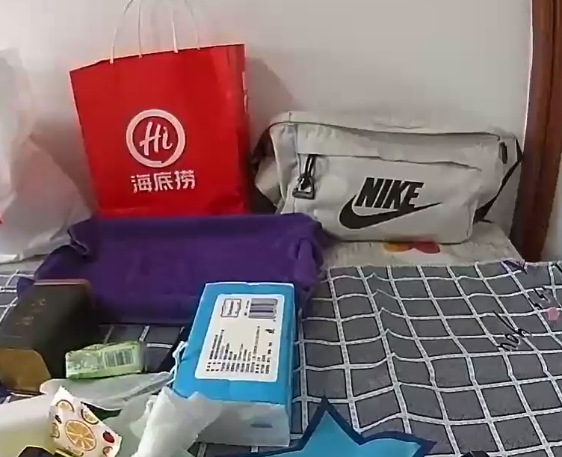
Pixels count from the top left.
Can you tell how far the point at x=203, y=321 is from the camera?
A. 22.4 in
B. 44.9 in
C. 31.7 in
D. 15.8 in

D.

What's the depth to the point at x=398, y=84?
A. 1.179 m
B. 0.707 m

B.

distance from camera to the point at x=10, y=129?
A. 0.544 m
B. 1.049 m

A.

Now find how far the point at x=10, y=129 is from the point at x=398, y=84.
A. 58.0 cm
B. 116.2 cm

A.

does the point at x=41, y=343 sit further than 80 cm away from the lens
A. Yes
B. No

B.

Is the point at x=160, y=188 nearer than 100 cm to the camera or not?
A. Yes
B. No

A.

